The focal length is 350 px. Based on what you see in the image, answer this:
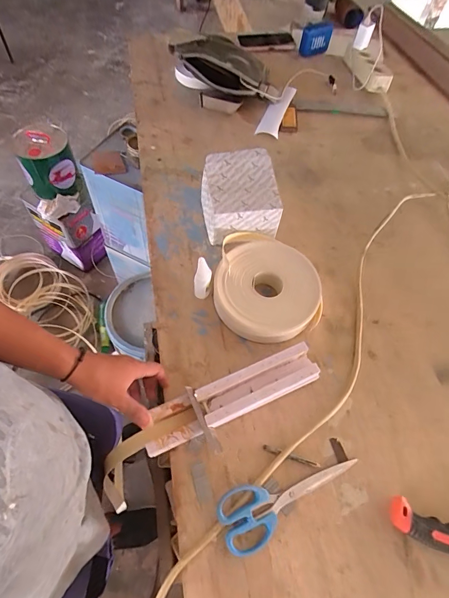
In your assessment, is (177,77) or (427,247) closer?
(427,247)

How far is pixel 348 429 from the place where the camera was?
529mm

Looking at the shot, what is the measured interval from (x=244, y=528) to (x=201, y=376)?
0.687 feet

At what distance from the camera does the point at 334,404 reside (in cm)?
54.0

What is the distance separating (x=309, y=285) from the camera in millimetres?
591

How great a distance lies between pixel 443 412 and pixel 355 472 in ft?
0.569

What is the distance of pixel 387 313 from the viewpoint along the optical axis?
632mm

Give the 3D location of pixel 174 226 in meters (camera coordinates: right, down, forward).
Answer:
(-0.099, -0.143, 0.693)

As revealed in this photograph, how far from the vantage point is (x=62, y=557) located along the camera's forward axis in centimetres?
36.1

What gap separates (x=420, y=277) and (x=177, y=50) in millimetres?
800

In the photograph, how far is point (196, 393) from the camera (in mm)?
507

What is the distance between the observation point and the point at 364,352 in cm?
59.7

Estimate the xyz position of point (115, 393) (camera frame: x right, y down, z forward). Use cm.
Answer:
(-13.9, 12.1, 45.0)

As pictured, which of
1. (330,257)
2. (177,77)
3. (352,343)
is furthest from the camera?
(177,77)

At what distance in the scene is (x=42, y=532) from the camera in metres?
0.308

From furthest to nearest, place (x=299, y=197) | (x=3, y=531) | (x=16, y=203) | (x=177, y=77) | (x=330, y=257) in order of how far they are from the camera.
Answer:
(x=16, y=203) > (x=177, y=77) > (x=299, y=197) > (x=330, y=257) > (x=3, y=531)

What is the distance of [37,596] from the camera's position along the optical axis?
0.329 meters

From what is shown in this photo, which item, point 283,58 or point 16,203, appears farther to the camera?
point 16,203

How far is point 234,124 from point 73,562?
892 millimetres

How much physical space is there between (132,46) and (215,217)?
0.835 meters

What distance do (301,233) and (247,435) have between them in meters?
0.409

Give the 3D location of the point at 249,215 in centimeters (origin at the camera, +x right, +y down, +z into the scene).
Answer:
(4.4, -14.7, 62.0)

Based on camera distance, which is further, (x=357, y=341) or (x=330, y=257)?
(x=330, y=257)
